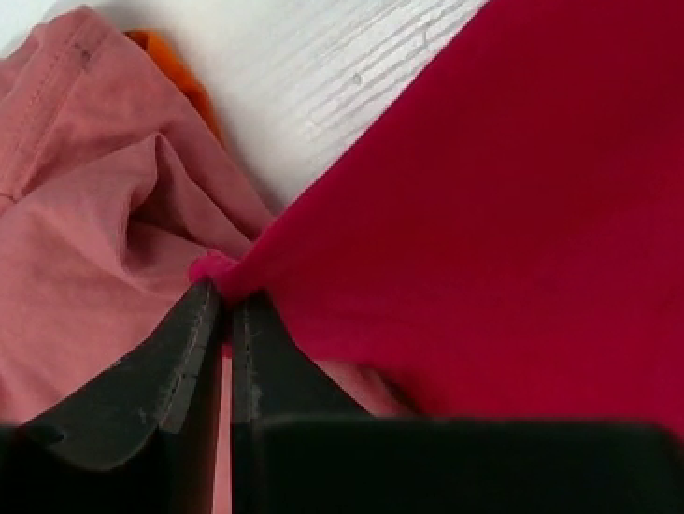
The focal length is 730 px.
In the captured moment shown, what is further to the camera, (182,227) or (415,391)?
(415,391)

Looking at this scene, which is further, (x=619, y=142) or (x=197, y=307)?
(x=619, y=142)

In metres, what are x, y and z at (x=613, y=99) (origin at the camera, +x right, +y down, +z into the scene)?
(0.075, -0.044, 0.208)

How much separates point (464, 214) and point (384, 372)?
0.06 metres

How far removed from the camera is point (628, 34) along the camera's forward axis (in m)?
0.20

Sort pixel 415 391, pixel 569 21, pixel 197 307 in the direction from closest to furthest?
pixel 197 307 < pixel 569 21 < pixel 415 391

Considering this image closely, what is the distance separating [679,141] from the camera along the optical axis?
210 mm

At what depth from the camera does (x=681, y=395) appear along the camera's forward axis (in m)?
0.23

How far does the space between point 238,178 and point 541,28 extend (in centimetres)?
9.8

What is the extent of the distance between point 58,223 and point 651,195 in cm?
16.8

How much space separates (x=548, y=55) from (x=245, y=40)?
91mm

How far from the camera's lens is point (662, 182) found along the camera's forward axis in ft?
0.71

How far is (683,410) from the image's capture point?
235 millimetres

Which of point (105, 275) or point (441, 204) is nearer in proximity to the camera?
point (105, 275)

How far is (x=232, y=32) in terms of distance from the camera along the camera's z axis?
228mm

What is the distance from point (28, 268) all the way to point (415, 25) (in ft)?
0.44

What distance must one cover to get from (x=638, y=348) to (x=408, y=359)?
69 mm

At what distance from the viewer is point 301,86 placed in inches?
8.99

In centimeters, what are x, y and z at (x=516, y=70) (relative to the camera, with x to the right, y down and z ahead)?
(4.9, -5.3, 21.0)

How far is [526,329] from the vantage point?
24.0 cm

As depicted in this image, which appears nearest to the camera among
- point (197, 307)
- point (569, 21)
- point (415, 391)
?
point (197, 307)

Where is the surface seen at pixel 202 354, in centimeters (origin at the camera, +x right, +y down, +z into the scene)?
(-2.0, 1.4, 10.3)

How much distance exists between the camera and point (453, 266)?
9.36 inches
